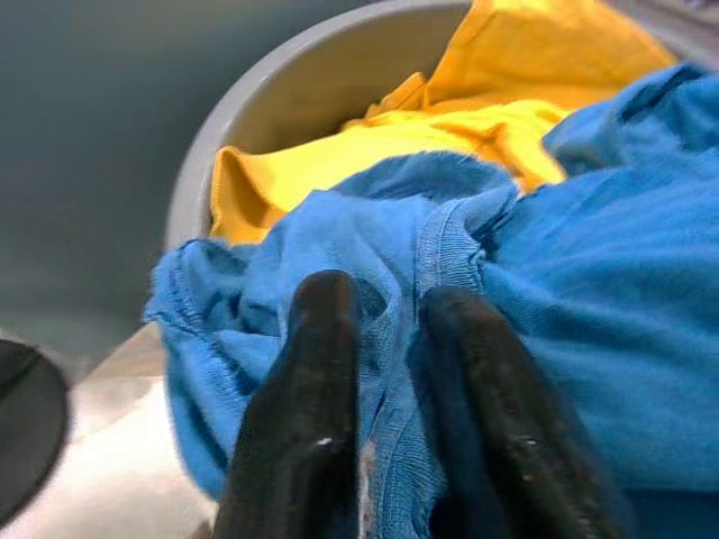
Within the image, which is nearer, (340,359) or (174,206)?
(340,359)

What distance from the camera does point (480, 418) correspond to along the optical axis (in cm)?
6.6

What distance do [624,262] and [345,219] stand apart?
7.3 cm

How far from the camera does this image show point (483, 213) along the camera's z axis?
0.14 metres

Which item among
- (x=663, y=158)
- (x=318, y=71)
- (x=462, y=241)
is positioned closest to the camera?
(x=462, y=241)

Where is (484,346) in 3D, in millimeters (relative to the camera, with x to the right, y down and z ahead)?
(20, 13, 74)

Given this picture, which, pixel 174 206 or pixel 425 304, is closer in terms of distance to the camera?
pixel 425 304

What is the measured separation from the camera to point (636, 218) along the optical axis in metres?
0.13

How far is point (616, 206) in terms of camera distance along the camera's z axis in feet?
0.49

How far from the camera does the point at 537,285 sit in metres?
0.12

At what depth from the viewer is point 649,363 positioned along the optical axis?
0.09 metres

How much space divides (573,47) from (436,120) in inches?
4.65

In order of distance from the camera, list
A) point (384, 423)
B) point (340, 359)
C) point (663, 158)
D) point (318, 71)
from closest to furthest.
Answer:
point (340, 359) < point (384, 423) < point (663, 158) < point (318, 71)

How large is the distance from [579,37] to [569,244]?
0.20 metres

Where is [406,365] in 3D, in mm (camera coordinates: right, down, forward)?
(10, 22, 104)

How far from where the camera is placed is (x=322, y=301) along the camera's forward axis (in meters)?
0.09

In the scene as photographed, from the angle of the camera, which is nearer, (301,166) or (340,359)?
(340,359)

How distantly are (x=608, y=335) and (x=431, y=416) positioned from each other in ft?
0.14

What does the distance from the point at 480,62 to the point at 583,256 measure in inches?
8.72

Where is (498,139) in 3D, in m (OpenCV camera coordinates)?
(0.065, -0.062, 0.219)

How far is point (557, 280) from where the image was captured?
0.383ft

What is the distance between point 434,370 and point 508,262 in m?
0.06

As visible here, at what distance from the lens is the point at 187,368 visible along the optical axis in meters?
0.11
